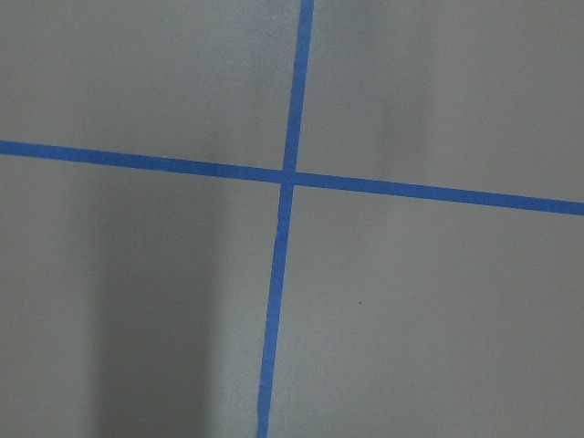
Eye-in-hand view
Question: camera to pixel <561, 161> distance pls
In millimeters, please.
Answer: 332

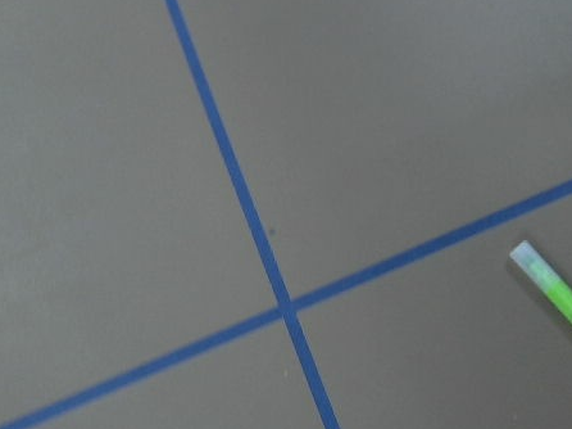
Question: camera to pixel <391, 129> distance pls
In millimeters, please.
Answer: 473

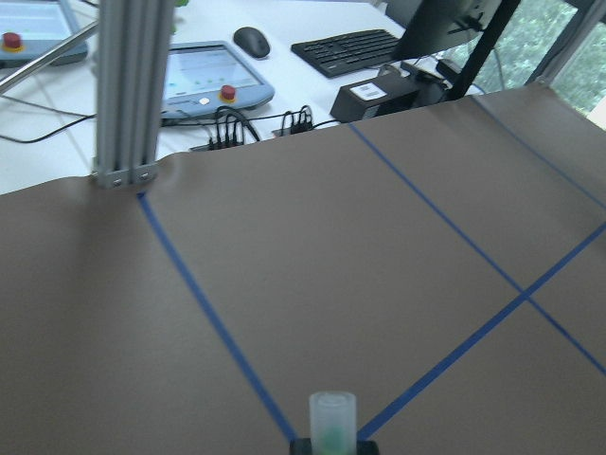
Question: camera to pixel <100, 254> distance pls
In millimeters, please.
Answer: 433

